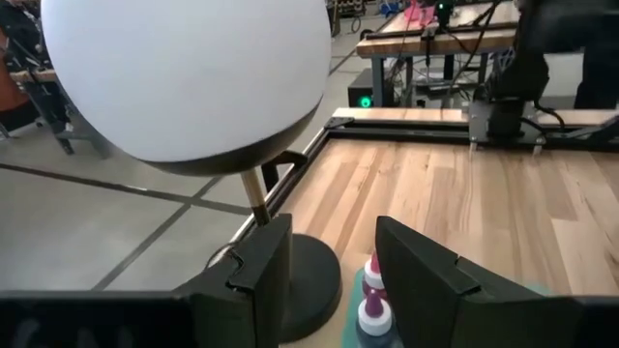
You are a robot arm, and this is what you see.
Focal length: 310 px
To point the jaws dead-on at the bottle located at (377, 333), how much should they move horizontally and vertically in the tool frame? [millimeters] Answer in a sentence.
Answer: The in-plane displacement from the gripper axis to the bottle located at (377, 333) amounts to 50 millimeters to the right and 175 millimeters down.
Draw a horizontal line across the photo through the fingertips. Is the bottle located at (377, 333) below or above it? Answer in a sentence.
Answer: The bottle located at (377, 333) appears below the fingertips in the photo.
